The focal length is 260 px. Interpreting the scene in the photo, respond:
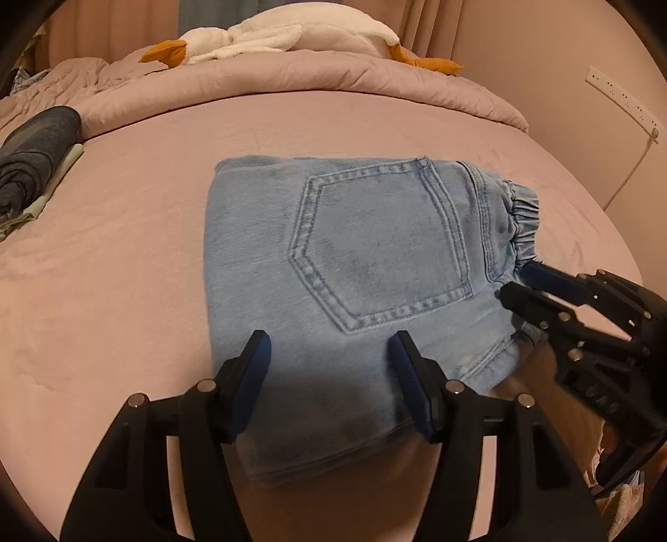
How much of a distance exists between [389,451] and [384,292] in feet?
0.278

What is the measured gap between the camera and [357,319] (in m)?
0.128

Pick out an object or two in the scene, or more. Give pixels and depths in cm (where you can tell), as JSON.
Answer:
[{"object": "white plush goose", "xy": [291, 37]}, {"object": "rumpled pink duvet", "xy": [291, 79], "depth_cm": 36.0}, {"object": "pink bed sheet", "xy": [124, 271], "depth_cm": 13.5}, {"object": "wall socket strip", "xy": [621, 99]}]

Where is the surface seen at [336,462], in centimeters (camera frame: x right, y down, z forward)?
(0.1, 8.8, 9.4)

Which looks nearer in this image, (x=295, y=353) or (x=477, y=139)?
(x=295, y=353)

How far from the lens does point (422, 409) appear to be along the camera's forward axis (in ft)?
0.233

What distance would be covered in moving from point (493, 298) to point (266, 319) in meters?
0.145

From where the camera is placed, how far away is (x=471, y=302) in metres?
0.145

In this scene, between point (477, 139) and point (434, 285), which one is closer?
point (434, 285)

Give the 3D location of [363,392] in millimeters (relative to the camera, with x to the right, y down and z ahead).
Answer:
(14, 56, 110)

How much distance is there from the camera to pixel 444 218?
5.80 inches

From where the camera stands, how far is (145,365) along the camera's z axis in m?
0.105

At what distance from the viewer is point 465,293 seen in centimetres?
14.6

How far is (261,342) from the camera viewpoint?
104 millimetres

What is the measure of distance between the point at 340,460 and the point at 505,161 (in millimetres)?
481

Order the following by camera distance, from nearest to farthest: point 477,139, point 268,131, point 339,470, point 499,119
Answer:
point 339,470
point 268,131
point 477,139
point 499,119

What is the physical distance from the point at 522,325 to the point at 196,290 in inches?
8.32

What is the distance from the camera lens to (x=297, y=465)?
89mm
